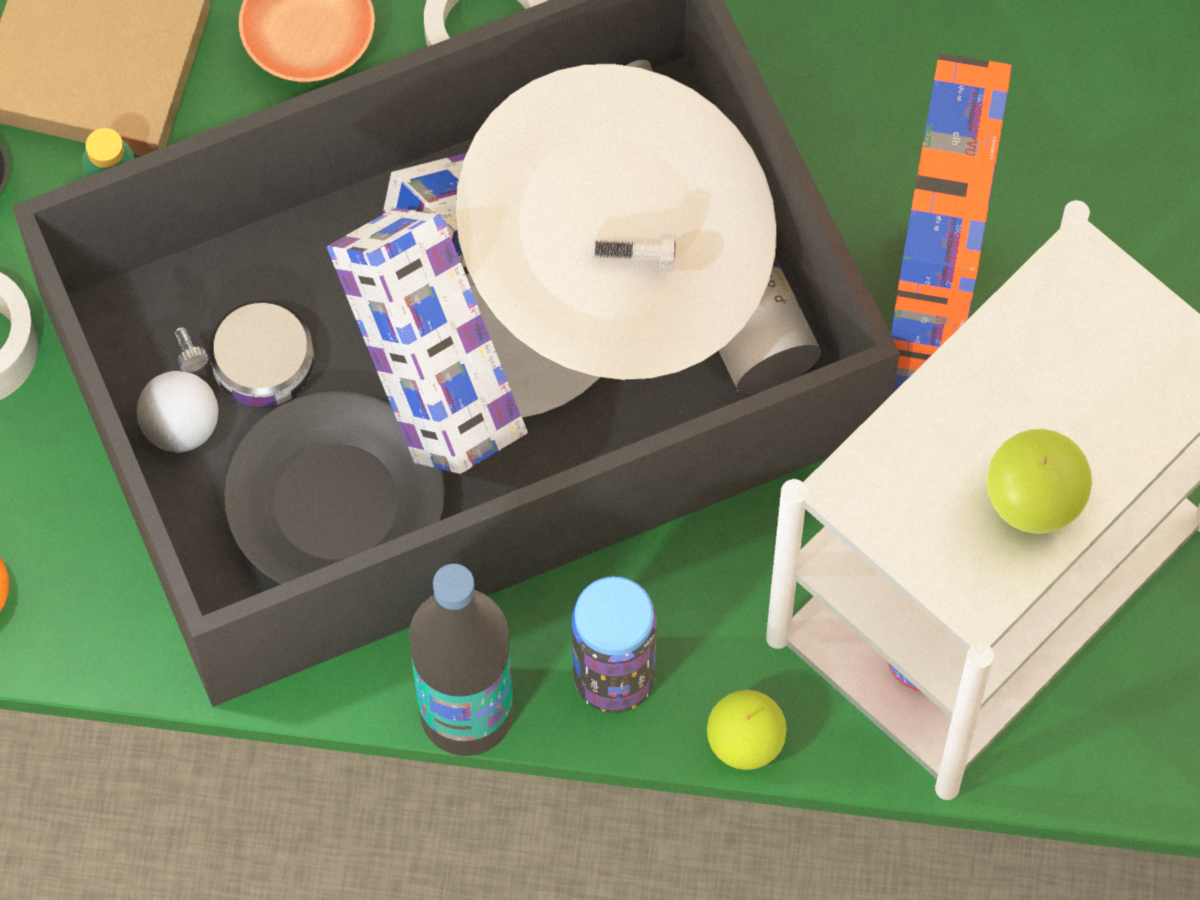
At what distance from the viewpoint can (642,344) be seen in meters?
3.333

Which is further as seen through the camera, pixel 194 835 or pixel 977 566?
pixel 194 835

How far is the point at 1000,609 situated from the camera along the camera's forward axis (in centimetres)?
302.8

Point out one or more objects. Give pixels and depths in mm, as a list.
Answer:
- jar (614,644): 3201 mm
- bolt (640,250): 3338 mm

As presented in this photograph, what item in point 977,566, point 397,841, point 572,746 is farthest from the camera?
point 397,841

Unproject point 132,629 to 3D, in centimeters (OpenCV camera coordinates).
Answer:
(-38.1, 14.6, 336.9)

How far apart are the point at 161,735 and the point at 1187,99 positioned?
1288mm

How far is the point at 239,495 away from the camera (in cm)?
339.0

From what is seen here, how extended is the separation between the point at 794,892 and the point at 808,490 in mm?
1142

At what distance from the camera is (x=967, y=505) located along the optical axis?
305.9 cm

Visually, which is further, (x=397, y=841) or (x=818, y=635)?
(x=397, y=841)

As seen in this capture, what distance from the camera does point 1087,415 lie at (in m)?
3.085

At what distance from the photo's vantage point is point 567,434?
3429 mm

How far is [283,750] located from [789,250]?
0.991 m

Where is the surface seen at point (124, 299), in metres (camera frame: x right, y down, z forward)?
(-0.399, -0.126, 3.476)

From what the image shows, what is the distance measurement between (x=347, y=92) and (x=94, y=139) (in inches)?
8.92

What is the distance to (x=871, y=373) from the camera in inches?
129.48

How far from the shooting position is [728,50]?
3.385 meters
